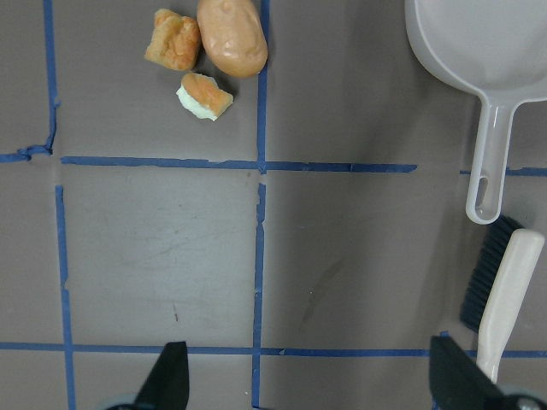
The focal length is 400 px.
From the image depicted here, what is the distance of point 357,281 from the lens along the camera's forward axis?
1.631 feet

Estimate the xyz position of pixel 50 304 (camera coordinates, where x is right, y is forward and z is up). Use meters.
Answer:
(-0.282, 0.497, -0.123)

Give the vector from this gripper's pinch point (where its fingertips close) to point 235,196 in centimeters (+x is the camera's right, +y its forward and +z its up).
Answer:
(-6.1, 31.6, 6.9)

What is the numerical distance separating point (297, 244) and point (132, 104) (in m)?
0.25

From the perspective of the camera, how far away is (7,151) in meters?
0.46

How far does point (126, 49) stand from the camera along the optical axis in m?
0.44

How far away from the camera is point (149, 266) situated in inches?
19.30

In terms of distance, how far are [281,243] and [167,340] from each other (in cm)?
19.4

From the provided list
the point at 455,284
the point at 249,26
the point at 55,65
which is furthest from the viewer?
the point at 455,284

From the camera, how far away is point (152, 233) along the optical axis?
483 millimetres

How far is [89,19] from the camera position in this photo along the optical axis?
17.22 inches

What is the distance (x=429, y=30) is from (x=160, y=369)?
0.46m

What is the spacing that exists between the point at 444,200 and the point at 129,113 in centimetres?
38.7

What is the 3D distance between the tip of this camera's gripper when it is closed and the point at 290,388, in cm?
40.6

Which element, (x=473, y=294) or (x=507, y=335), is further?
(x=473, y=294)

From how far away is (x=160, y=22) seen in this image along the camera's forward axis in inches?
15.91

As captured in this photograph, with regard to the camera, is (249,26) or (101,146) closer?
(249,26)

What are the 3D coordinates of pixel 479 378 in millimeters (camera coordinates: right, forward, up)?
(59, 113, -49)

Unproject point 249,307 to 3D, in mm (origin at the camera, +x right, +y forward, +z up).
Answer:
(-34, 502, -128)

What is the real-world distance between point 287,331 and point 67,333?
28.0 cm

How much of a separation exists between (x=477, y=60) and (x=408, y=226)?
0.21 m

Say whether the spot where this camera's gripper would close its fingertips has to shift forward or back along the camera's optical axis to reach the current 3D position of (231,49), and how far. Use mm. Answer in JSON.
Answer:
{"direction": "forward", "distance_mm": 236}

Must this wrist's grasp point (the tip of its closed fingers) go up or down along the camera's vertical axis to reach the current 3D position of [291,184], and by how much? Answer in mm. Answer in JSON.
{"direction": "up", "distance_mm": 83}

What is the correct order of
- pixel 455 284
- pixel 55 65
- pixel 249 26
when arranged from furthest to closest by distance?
pixel 455 284
pixel 55 65
pixel 249 26

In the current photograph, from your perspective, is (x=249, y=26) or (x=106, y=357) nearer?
(x=249, y=26)

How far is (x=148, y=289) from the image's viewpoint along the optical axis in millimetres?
495

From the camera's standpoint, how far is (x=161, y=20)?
0.40m
